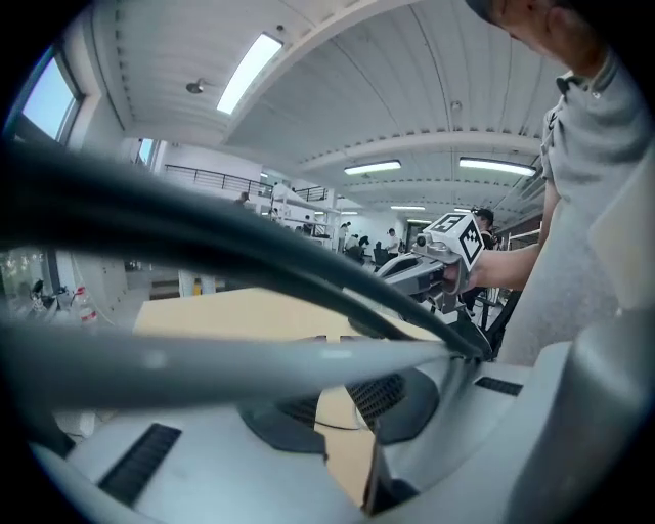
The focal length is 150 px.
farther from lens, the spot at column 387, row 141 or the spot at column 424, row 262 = the spot at column 387, row 141
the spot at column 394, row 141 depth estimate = 6.8 feet
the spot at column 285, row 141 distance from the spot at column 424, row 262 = 11.2 feet
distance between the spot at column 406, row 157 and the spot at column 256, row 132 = 9.4 feet
